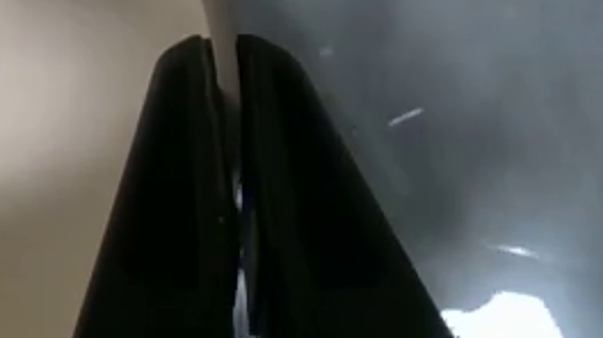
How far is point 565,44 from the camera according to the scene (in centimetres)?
61.7

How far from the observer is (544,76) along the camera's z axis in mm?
623

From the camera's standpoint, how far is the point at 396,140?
0.647 meters

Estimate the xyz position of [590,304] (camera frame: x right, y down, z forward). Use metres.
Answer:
(0.225, 0.106, 0.663)

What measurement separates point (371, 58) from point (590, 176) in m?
0.193

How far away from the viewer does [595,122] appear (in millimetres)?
627

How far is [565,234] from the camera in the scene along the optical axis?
2.136 ft

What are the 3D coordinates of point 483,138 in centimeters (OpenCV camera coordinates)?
(14.2, -2.7, 63.9)

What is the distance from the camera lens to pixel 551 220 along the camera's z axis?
0.649m

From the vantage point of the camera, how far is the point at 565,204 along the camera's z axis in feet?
2.116

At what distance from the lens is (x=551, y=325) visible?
2.202ft

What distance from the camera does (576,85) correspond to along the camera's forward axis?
0.623 meters

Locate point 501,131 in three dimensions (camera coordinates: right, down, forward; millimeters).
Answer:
(155, -33, 636)
